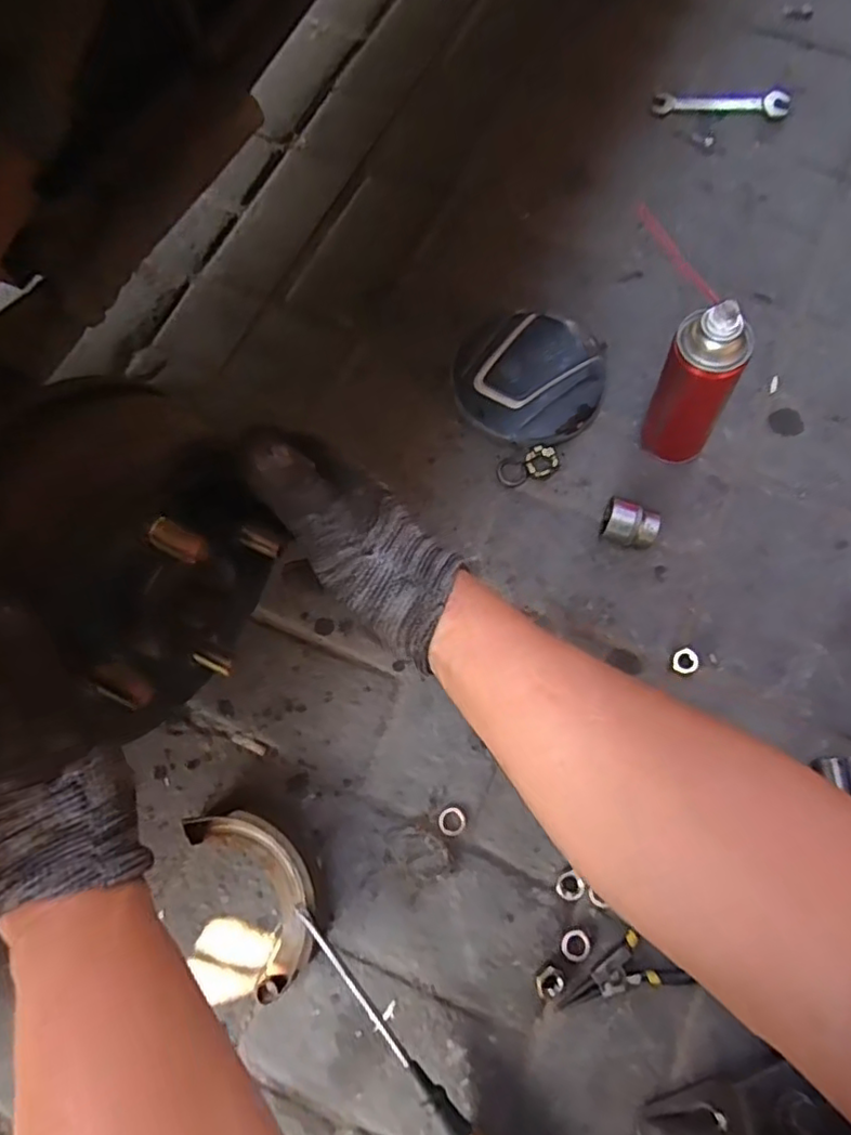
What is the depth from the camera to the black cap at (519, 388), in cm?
65.3
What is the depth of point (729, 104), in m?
0.781
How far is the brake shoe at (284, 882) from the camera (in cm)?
50.3
